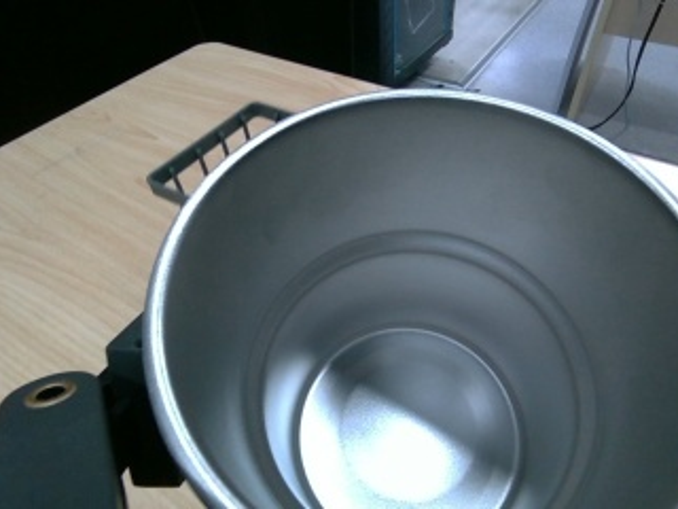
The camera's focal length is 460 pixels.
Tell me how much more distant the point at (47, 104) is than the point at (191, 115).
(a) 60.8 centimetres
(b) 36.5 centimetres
a
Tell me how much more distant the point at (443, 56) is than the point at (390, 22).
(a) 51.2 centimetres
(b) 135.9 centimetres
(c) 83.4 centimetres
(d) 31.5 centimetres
a
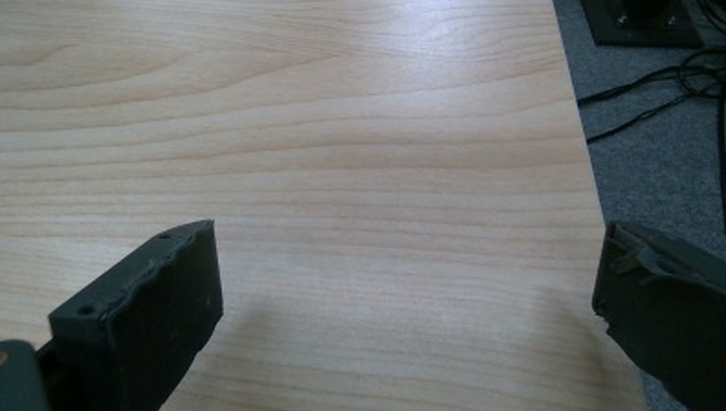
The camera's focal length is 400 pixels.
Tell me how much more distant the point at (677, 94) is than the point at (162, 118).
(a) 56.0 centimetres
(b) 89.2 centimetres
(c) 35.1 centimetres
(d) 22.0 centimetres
b
